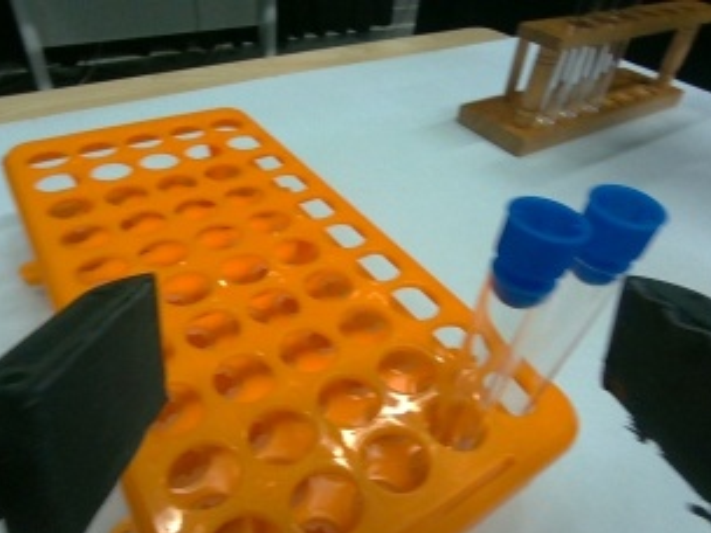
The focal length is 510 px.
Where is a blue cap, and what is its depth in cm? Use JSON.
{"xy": [546, 232], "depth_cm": 9.5}
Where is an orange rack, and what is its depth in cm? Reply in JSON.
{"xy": [291, 468], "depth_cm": 13.1}
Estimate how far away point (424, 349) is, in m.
0.165
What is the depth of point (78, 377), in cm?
6.6
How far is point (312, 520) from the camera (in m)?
0.126
